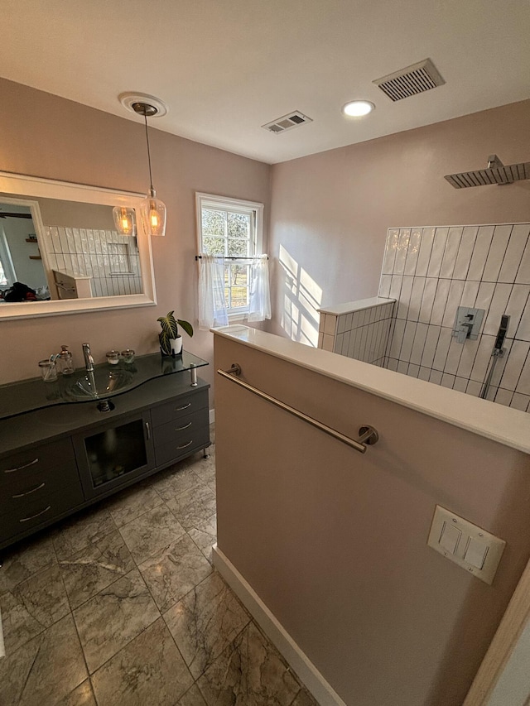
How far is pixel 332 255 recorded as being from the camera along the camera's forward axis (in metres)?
2.40

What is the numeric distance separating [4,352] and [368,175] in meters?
2.69

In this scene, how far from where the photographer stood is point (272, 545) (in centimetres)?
115

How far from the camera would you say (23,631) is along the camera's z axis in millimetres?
1240

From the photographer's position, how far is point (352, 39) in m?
1.08

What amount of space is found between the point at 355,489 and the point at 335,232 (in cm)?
211

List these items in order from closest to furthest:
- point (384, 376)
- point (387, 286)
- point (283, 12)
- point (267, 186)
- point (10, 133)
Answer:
point (384, 376) → point (283, 12) → point (10, 133) → point (387, 286) → point (267, 186)

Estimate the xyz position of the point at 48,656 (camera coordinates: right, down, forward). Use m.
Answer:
(-0.90, 1.26, 1.16)

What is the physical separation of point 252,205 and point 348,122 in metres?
1.09

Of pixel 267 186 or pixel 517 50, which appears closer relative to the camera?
pixel 517 50

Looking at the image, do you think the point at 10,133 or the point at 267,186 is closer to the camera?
the point at 10,133

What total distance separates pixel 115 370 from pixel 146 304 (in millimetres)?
540

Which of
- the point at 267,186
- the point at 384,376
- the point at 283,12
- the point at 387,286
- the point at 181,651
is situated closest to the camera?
the point at 384,376

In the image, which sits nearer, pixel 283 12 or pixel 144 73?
pixel 283 12

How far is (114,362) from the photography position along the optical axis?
205 cm

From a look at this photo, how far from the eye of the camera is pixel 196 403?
2172mm

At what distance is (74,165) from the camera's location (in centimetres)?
170

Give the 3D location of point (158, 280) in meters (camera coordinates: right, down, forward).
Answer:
(-0.84, -0.58, 2.21)

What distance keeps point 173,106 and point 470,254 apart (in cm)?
198

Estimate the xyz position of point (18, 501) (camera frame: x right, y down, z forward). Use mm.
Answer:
(-1296, 780, 1475)

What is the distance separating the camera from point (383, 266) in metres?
2.11

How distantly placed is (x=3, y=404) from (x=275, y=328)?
87.5 inches

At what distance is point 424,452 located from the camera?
62 cm
